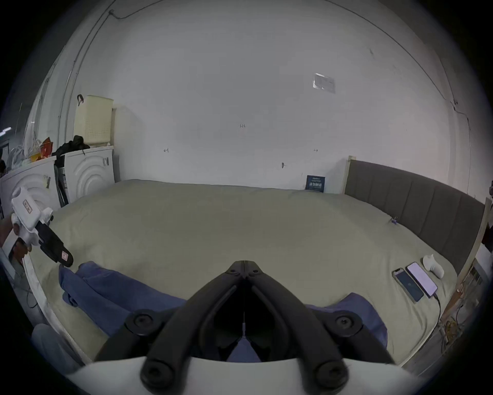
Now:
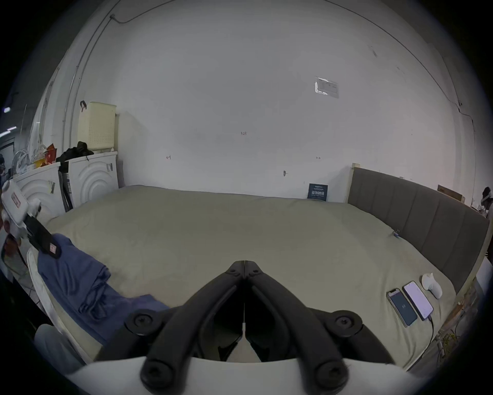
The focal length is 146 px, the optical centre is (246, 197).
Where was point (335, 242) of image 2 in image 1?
[337, 228]
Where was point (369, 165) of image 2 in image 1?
[365, 158]
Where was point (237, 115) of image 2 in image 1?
[235, 108]
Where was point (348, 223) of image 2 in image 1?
[347, 211]
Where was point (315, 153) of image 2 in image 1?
[312, 146]
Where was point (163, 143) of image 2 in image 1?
[160, 136]
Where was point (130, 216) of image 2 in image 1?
[129, 207]
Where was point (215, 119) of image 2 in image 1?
[214, 112]
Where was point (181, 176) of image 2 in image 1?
[178, 169]
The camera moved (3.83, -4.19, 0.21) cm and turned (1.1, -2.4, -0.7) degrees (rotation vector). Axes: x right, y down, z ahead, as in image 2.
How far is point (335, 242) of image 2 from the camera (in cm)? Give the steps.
In image 1: (337, 228)
Lens distortion: too large to triangulate
Depth by eye: about 50.1 cm
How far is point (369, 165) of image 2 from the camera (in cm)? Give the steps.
In image 1: (365, 158)
Lens distortion: too large to triangulate
Depth by eye: about 103.4 cm
